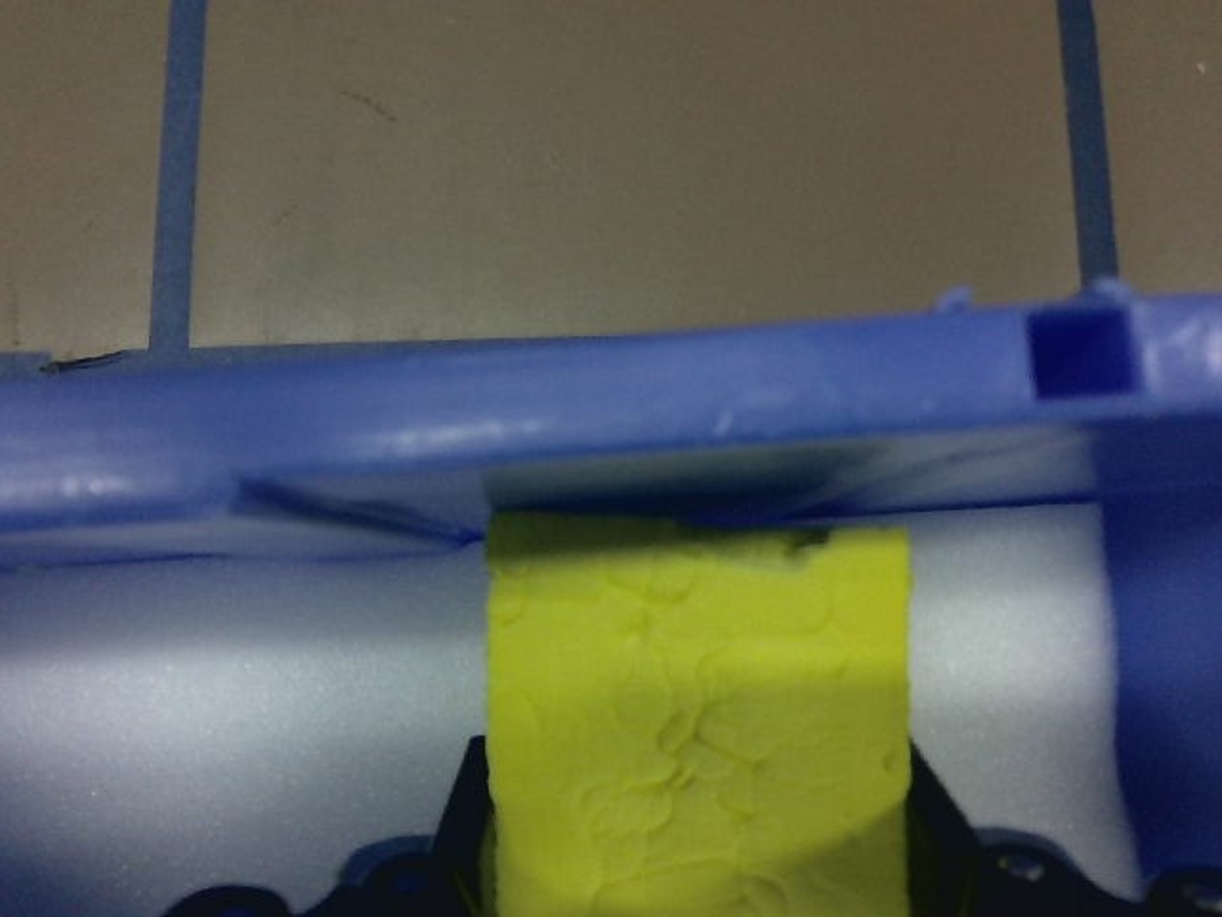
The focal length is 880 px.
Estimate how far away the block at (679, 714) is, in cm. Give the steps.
Real size ≈ 5.9 cm
Edges: (489, 714), (907, 714)
Size in pixels = 907 − 489 = 418 px
Depth = focal length × real size ÷ size in pixels = 880 × 5.9 ÷ 418 = 12.4 cm
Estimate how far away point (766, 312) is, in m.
0.227
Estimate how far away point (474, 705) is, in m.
0.186
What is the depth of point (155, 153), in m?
0.231
